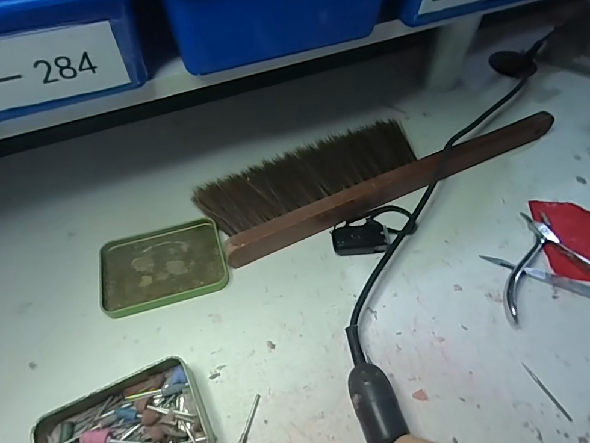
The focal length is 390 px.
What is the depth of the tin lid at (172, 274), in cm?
32.3
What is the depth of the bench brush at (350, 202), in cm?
37.9
